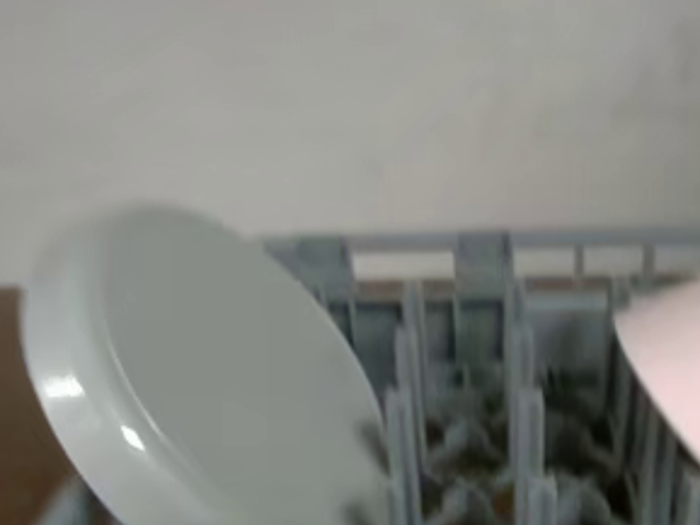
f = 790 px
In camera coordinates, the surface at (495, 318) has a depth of 18.6 inches.
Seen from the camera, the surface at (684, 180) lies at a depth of 23.1 inches.
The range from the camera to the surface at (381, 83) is 23.2 inches.
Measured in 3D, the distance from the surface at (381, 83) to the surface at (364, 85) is 0.5 inches.
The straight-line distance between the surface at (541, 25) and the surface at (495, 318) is 8.8 inches.
